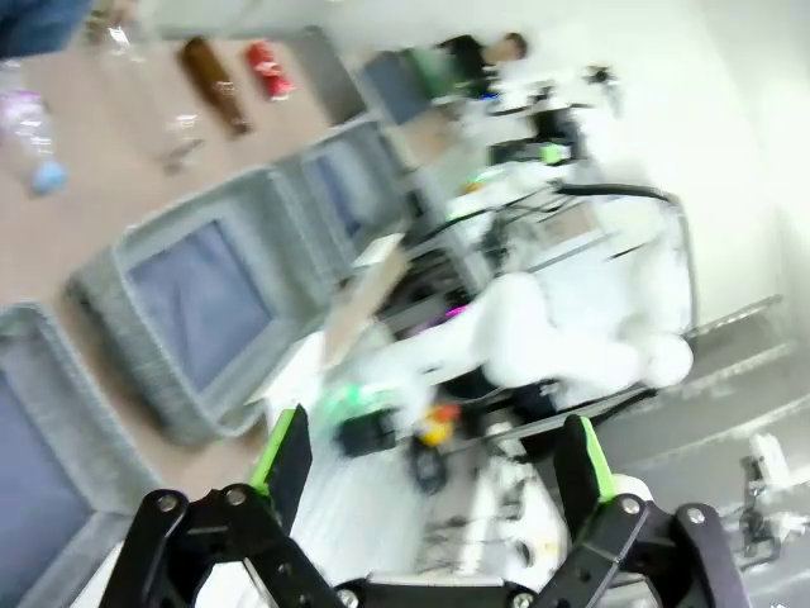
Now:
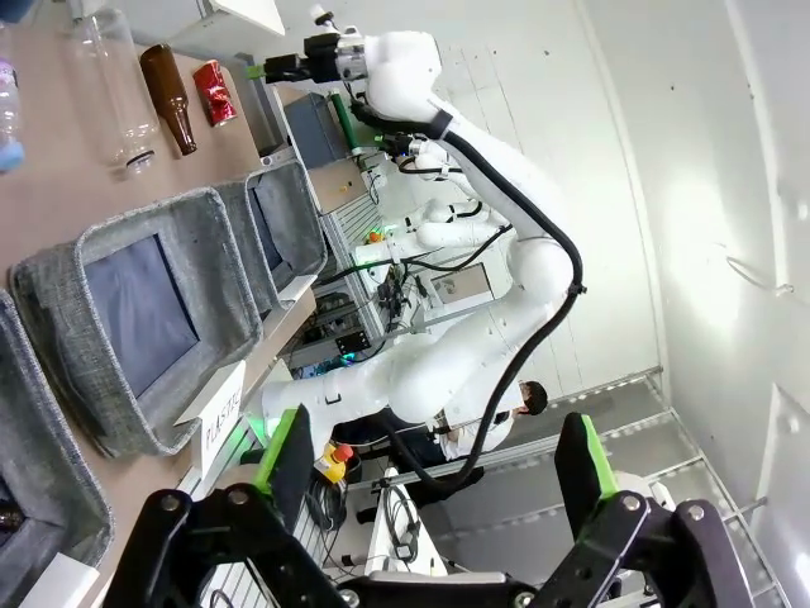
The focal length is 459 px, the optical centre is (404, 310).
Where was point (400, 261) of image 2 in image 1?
[502, 207]
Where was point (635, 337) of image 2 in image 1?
[752, 265]
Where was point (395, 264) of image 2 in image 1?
[498, 211]
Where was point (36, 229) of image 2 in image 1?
[86, 238]
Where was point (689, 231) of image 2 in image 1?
[792, 148]
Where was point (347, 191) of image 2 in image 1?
[437, 143]
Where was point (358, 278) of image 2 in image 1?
[461, 229]
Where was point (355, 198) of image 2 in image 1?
[446, 149]
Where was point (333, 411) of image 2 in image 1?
[431, 370]
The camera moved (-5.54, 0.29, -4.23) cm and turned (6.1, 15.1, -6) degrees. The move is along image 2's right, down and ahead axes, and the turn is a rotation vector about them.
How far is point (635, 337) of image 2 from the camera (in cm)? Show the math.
Match in image 1: (752, 265)
Lens distortion: too large to triangulate
Depth: about 353.0 cm
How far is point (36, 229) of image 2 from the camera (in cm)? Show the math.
Match in image 1: (86, 238)
Lens distortion: too large to triangulate
Depth: about 36.1 cm
